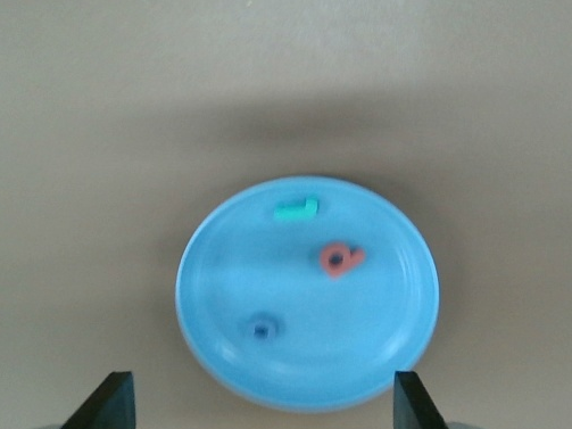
Looking down the gripper's axis, the fingertips are behind the blue plate at pixel (381, 318) by 18.9 centimeters.
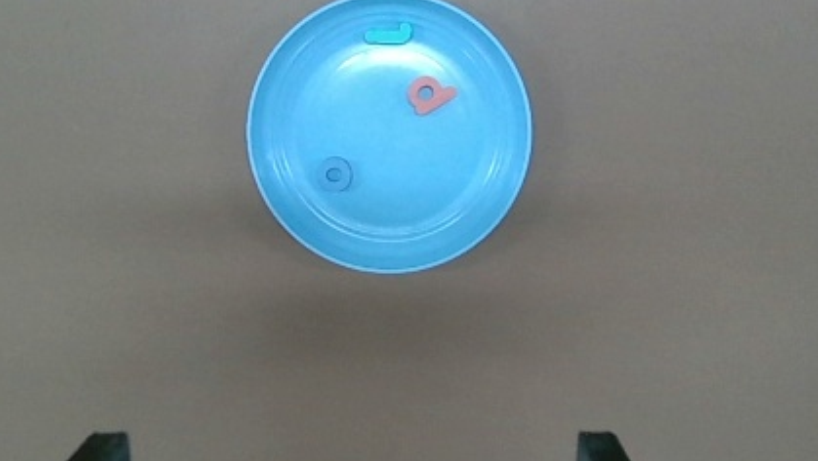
Looking down the gripper's axis, the fingertips are behind the blue plate at pixel (438, 174) by 38.6 centimeters.
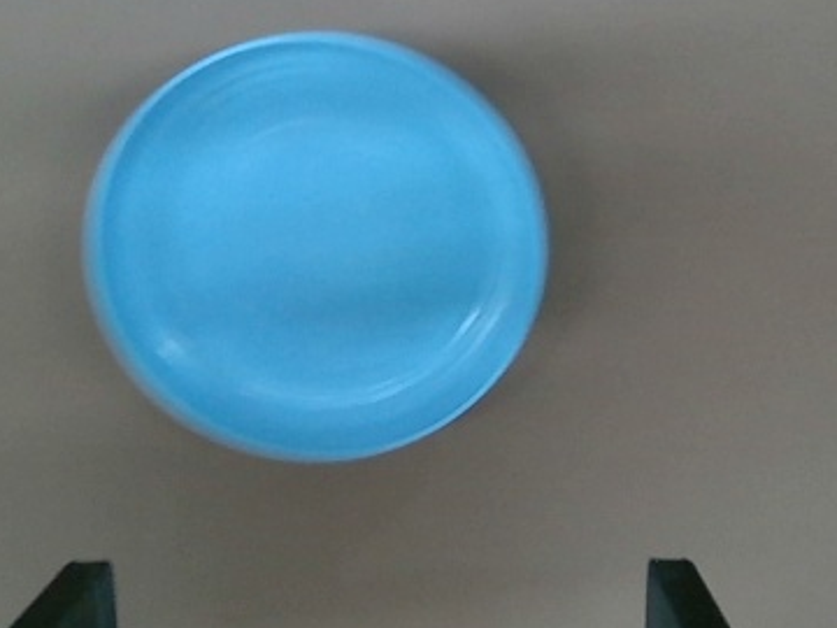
Looking down the gripper's axis, the fingertips are behind the round mid-blue plate at pixel (317, 245) by 25.3 centimeters.
